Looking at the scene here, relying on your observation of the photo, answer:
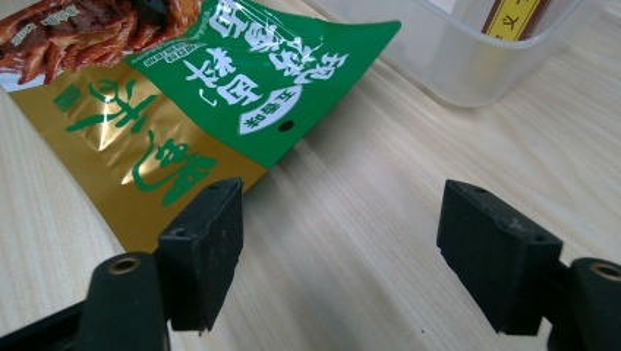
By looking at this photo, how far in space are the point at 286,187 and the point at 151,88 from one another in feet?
0.301

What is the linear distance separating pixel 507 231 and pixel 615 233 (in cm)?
12.4

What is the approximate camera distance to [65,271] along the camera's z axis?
13.2 cm

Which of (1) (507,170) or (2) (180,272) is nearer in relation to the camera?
(2) (180,272)

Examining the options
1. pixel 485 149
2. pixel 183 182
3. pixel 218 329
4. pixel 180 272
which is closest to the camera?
pixel 180 272

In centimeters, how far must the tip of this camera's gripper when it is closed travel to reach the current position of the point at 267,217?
4.6

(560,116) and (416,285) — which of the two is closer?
(416,285)

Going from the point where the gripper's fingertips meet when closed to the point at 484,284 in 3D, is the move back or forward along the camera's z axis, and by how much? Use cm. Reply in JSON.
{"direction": "back", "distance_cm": 3.5}

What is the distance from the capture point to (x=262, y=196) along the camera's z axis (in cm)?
15.1

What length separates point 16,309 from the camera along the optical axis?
0.407 feet

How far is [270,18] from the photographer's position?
19.0 centimetres

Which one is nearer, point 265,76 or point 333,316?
point 333,316

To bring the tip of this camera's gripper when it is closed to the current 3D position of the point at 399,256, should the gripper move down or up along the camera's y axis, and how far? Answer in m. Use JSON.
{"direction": "down", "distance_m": 0.029}

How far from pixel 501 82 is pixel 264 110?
11.9 cm

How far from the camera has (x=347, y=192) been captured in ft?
0.502

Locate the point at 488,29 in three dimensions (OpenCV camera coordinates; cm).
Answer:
(9.3, -7.6, 16.6)

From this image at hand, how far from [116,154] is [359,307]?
133 mm

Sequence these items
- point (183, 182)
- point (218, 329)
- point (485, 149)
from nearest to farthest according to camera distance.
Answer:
point (218, 329) < point (183, 182) < point (485, 149)

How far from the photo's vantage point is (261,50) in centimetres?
18.6

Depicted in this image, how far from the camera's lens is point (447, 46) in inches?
6.01

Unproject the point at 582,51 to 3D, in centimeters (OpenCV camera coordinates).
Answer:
(18.3, -8.3, 21.3)

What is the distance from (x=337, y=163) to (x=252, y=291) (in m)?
0.073

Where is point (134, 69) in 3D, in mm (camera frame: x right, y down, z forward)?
(-97, -59, 175)

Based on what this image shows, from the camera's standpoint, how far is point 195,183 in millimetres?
144

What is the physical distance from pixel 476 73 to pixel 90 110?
19.6 centimetres

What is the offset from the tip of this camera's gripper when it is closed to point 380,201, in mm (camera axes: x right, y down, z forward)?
(24, 6, 39)

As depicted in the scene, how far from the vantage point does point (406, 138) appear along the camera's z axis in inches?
6.73
